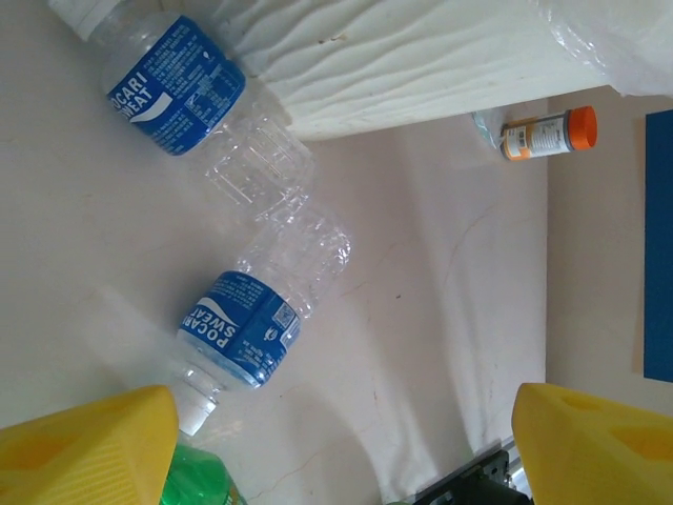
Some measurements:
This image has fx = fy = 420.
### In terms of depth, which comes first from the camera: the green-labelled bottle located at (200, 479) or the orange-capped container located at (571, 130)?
the green-labelled bottle

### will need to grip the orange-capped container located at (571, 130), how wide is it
5.0 centimetres

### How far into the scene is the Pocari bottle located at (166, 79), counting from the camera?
20.2 centimetres

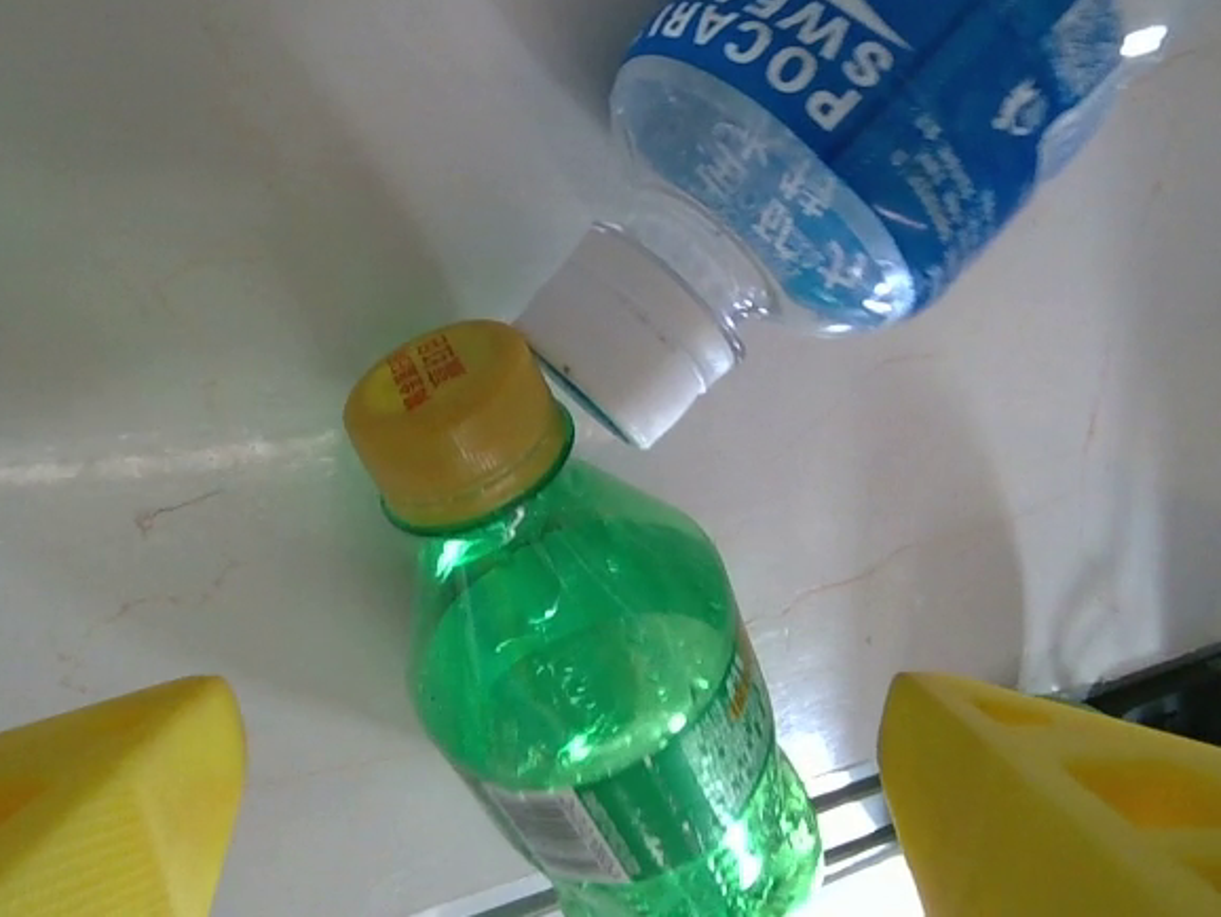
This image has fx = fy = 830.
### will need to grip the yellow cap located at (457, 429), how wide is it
2.8 centimetres

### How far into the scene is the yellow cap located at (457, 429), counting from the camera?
11.2 centimetres

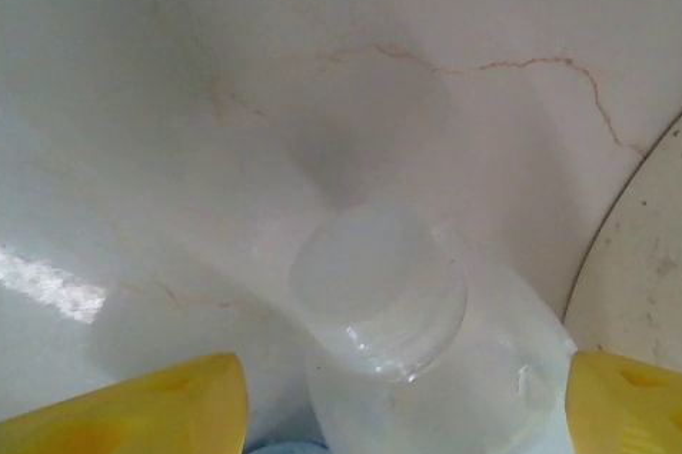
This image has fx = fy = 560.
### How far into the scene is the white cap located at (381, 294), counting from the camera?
15.4 centimetres

